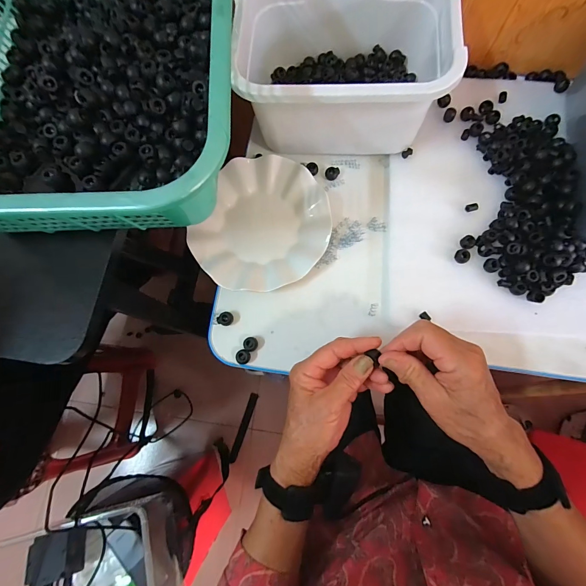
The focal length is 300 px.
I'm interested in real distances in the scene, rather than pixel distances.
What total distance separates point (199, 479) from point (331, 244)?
735 mm

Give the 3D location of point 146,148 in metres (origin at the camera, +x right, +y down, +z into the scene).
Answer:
(-0.143, -0.141, 0.307)

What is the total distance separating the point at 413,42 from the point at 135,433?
1.108 metres

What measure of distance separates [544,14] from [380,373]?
0.504m

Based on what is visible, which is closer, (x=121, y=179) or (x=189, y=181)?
(x=189, y=181)

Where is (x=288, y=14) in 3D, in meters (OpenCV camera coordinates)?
(-0.005, -0.363, 0.408)

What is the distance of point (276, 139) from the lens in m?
0.421

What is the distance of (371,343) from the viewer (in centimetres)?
29.3

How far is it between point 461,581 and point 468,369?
18.4 cm

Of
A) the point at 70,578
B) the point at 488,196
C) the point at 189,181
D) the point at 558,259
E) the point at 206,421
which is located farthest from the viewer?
the point at 206,421

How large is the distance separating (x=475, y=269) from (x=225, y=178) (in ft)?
1.145

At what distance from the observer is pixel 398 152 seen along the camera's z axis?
16.83 inches

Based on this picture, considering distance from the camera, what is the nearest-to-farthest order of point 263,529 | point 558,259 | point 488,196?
point 263,529
point 558,259
point 488,196

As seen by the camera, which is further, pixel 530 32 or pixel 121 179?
pixel 530 32

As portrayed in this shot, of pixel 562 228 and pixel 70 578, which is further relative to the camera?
pixel 70 578

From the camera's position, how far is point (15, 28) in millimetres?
371

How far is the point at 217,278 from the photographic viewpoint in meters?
0.381

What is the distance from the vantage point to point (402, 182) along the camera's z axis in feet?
1.373

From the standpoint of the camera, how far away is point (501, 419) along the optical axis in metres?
0.243

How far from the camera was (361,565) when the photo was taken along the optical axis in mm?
290

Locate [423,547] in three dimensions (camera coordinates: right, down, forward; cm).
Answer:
(12.8, 24.9, 28.8)

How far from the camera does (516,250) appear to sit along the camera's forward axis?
36.2cm

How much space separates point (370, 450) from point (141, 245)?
0.477 metres
